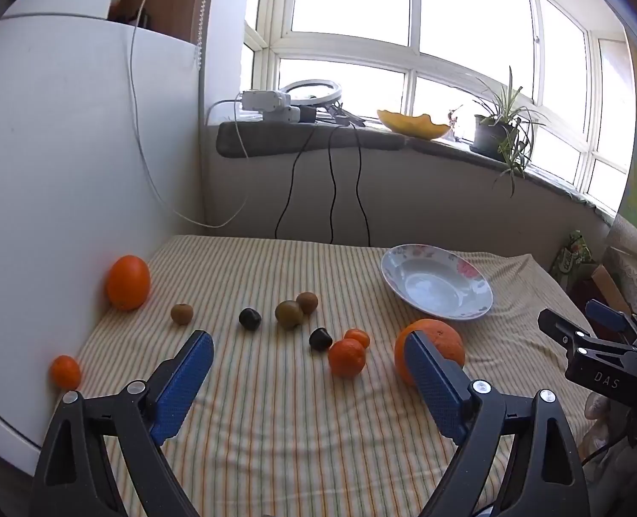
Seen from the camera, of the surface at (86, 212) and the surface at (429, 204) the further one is the surface at (429, 204).
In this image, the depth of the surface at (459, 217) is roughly sixty-one centimetres.
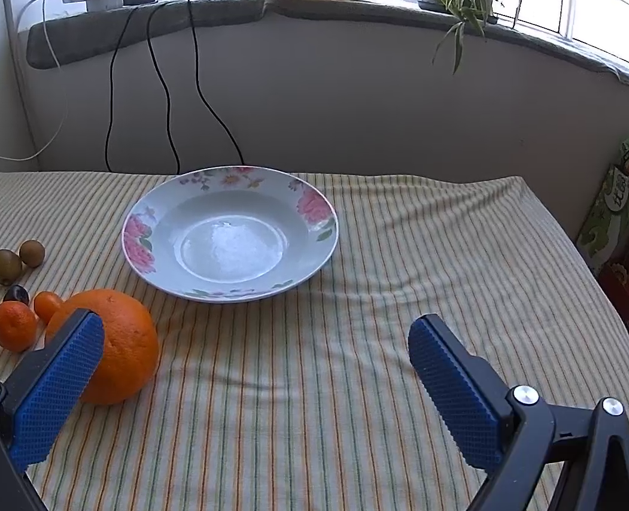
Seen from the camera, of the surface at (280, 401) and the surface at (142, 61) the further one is the surface at (142, 61).
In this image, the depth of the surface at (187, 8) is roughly forty centimetres.
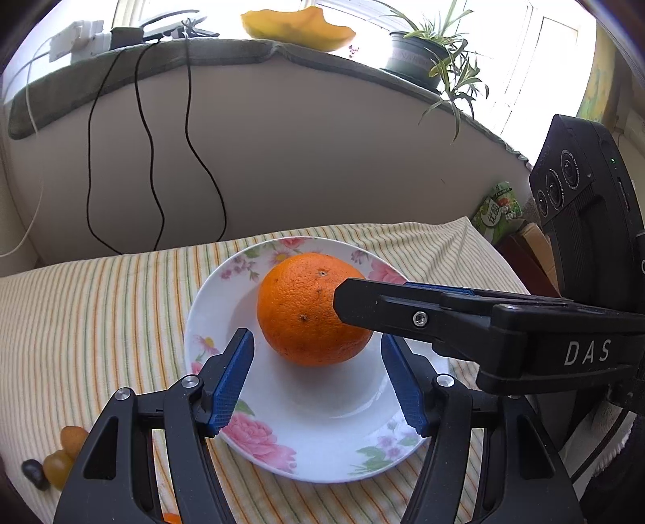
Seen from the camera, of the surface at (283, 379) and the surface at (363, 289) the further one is the surface at (283, 379).
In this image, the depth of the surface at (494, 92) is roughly one hundred nine centimetres.
